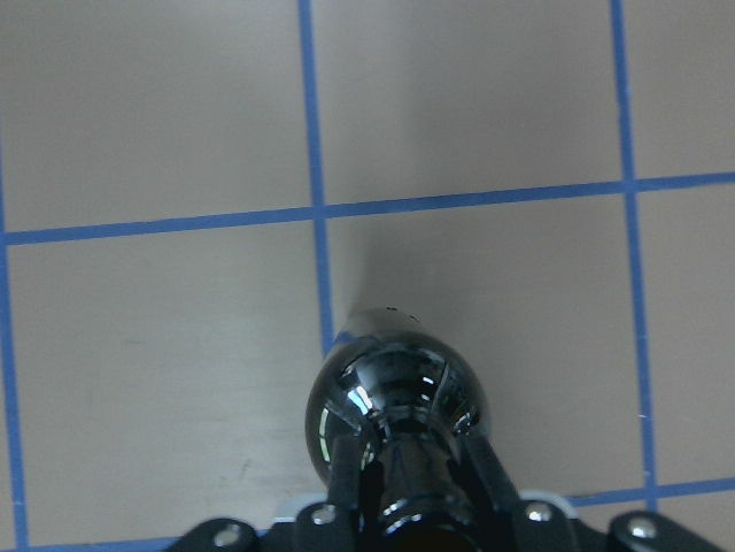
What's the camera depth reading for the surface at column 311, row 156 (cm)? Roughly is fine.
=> 41 cm
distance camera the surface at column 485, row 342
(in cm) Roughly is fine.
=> 41 cm
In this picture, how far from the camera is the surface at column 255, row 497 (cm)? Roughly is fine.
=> 41 cm
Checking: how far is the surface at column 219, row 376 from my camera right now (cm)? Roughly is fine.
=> 41 cm
